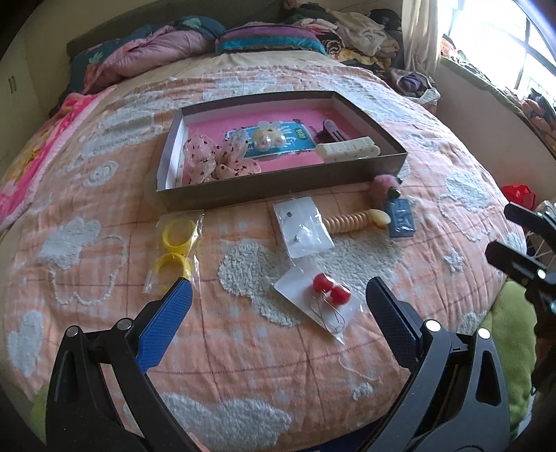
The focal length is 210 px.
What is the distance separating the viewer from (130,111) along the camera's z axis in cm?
41.6

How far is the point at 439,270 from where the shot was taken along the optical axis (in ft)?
0.603

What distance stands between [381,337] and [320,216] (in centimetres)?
12.6

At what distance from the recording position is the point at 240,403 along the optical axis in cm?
12.0

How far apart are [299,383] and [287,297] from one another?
2.91 inches

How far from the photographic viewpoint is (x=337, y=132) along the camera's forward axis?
29.0 centimetres

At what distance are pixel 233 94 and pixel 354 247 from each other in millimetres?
434

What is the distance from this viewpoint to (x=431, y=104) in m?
1.030

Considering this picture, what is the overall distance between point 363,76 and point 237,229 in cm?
74.2

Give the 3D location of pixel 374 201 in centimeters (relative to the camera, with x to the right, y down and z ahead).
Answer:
(10.9, -2.3, 22.5)

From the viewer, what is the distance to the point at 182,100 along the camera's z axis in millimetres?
422

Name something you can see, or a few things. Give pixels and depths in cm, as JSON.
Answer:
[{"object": "white stud-earring card", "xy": [302, 226], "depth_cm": 19.4}, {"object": "small blue card", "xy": [401, 218], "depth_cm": 19.9}, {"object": "spotted pink bow", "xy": [215, 162], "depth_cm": 23.8}, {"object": "orange quilted bedspread", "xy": [243, 348], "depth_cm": 14.6}, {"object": "cream beaded clip", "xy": [354, 220], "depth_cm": 21.0}, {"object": "white comb-like clip", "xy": [348, 151], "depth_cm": 22.6}]

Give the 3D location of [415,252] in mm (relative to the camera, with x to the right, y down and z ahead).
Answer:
(152, 35, 199)

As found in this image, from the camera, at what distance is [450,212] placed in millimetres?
232

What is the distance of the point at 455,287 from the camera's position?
0.562 ft

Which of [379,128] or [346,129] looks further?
[346,129]

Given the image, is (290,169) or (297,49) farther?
(297,49)

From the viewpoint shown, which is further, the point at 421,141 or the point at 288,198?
the point at 421,141
